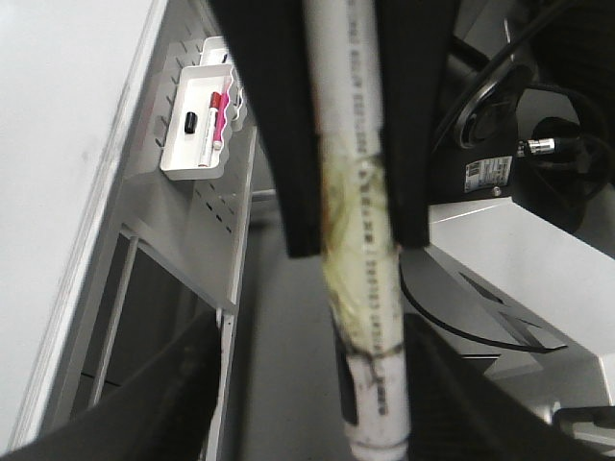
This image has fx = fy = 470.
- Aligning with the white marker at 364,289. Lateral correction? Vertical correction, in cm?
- right by 1.1 centimeters, up by 2.6 centimeters
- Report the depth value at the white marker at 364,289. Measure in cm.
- 9.0 centimeters
